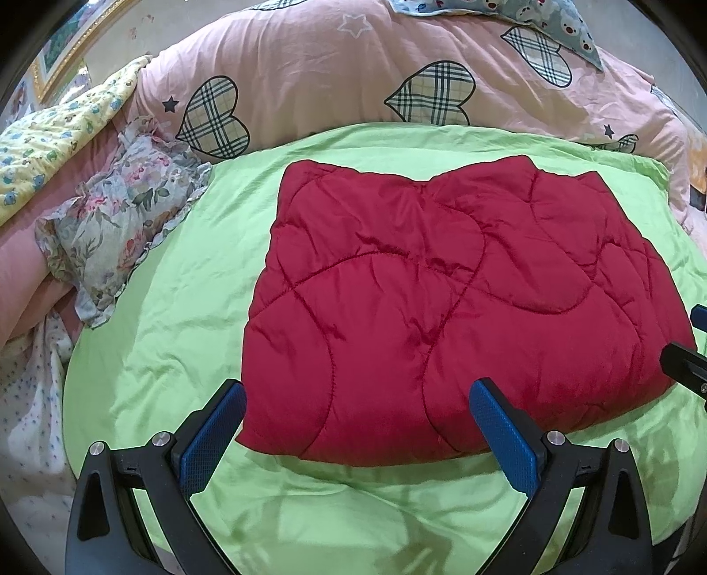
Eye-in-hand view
Operator: what is distance of the jacket at pixel (442, 301) to the camera
Report lengths in meters. Number only.
Robot: 0.197
Operator: Please tell me whether the surface at (272, 202) or the sheet at pixel (154, 335) is farther from the camera.
Robot: surface at (272, 202)
Operator: closer one? the surface at (220, 404) / the surface at (305, 63)
Robot: surface at (220, 404)
